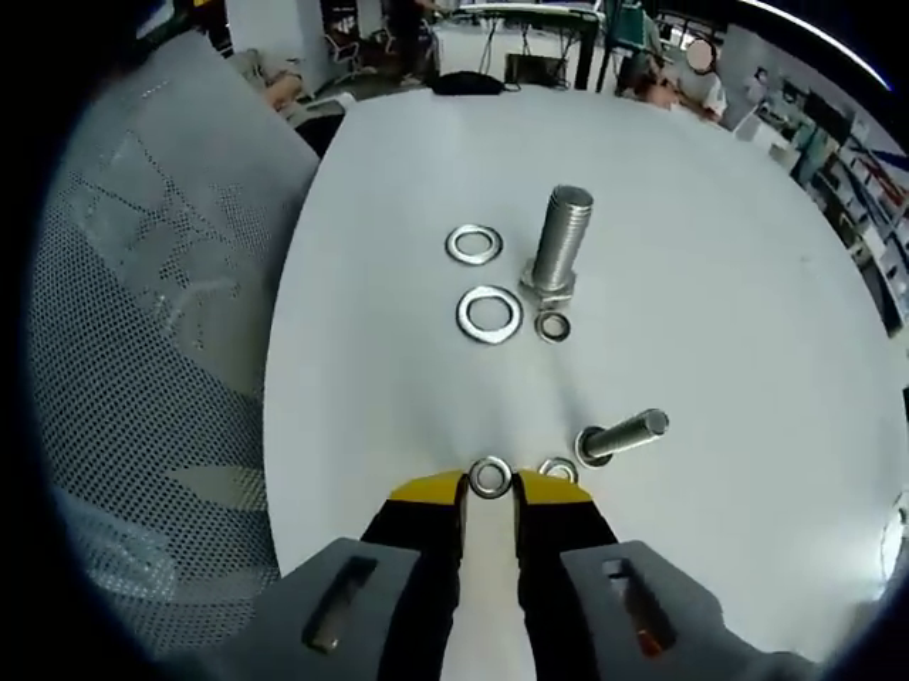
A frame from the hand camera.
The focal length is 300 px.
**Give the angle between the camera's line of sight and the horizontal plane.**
63 deg.

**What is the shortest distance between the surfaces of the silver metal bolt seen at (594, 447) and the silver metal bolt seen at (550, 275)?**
6.6 centimetres.

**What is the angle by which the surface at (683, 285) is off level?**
0 deg.

